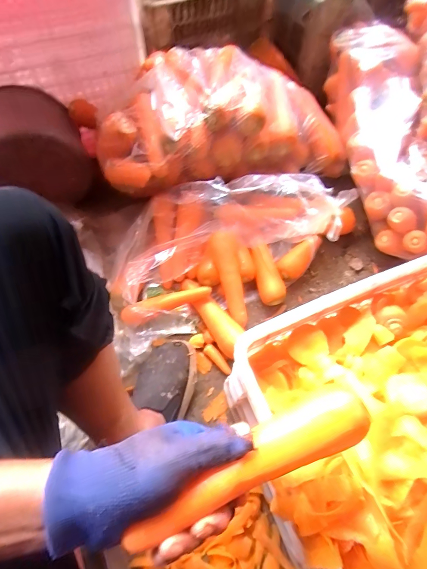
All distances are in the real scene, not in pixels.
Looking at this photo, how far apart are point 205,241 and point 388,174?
37.0 centimetres

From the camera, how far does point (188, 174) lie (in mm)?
709

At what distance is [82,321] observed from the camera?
35.6cm

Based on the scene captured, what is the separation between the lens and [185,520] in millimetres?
243

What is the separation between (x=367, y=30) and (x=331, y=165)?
0.266m

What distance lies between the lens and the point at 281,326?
419mm

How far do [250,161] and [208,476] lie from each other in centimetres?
59.9

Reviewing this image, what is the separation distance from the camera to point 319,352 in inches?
16.86

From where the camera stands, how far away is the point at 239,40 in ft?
2.498

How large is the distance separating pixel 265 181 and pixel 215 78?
0.218 meters

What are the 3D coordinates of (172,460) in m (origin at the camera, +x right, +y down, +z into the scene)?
(-0.029, 0.125, 0.241)

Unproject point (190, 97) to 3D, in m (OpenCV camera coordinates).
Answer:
(-0.042, -0.346, 0.626)

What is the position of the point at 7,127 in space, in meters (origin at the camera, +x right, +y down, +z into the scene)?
(-0.358, -0.273, 0.591)

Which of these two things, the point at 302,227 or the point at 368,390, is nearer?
the point at 368,390

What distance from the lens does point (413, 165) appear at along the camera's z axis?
62.1 centimetres

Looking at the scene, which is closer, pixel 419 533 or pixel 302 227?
pixel 419 533

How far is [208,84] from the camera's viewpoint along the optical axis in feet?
2.081

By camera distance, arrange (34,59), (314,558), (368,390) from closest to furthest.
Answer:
(314,558)
(368,390)
(34,59)

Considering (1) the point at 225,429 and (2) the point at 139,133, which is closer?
(1) the point at 225,429

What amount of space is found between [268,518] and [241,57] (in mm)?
871

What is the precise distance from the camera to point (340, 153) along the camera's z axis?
74.9 centimetres

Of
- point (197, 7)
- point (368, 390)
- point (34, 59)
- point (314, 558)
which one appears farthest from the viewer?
point (197, 7)

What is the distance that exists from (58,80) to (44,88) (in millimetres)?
37
